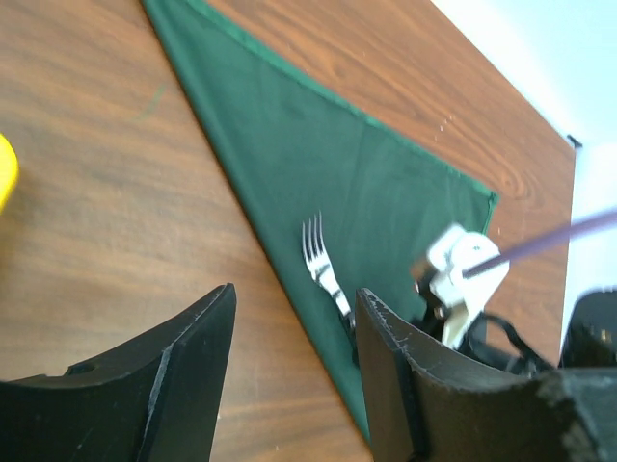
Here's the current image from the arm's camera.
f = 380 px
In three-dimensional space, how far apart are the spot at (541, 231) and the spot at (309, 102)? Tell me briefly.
Approximately 495 mm.

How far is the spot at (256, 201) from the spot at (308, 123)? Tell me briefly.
Looks like 88 mm.

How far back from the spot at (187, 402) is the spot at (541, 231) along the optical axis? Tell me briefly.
Close to 532 mm.

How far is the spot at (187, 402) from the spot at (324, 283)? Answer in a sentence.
My estimate is 245 mm.

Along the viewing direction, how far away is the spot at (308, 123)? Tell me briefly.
Approximately 331 mm.

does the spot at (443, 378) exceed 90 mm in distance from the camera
nope

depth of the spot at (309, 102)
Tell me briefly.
Around 333 mm.

